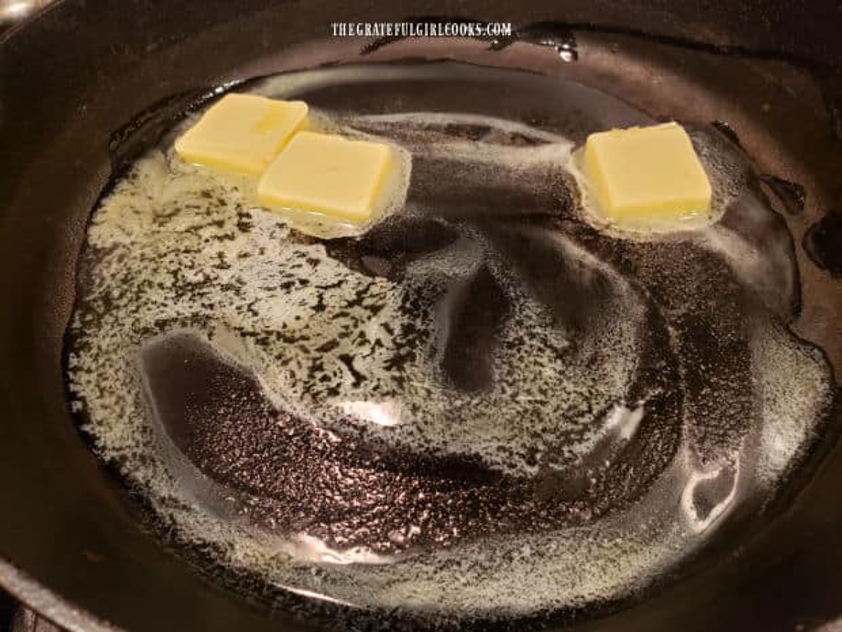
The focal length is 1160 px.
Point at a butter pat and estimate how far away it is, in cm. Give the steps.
Location: (327, 177)
Edge pixels: (258, 182), (389, 171)
Apparent size = sqrt((389 - 258)^2 + (182 - 171)^2) = 131 px
True size ≈ 3.5 cm
Distance = focal length * true size / apparent size = 1160 * 3.5 / 131 = 31.0 cm
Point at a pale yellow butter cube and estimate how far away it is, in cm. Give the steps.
Location: (242, 132)
Edge pixels: (177, 151), (306, 113)
Apparent size = sqrt((306 - 177)^2 + (151 - 113)^2) = 134 px
True size ≈ 3.7 cm
Distance = focal length * true size / apparent size = 1160 * 3.7 / 134 = 32.0 cm
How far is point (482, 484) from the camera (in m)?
0.265
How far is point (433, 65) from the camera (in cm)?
35.7
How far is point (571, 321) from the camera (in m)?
0.290
